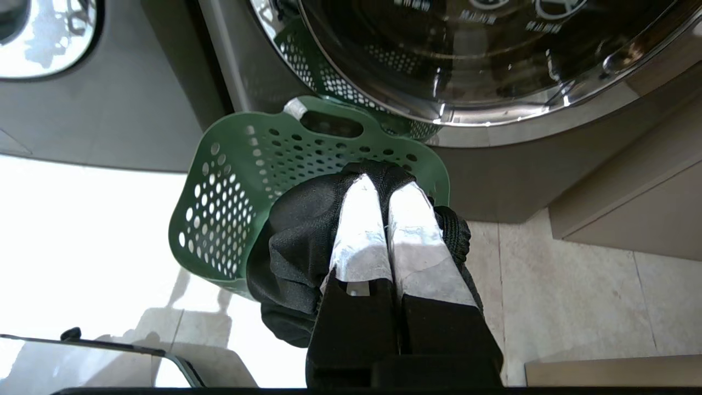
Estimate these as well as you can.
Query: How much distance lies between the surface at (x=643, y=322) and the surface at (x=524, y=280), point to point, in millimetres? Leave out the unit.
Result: 282
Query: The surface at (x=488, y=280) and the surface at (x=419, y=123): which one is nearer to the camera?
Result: surface at (x=419, y=123)
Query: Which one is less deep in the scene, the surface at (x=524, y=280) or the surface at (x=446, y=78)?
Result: surface at (x=446, y=78)
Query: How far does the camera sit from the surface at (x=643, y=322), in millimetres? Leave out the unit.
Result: 790
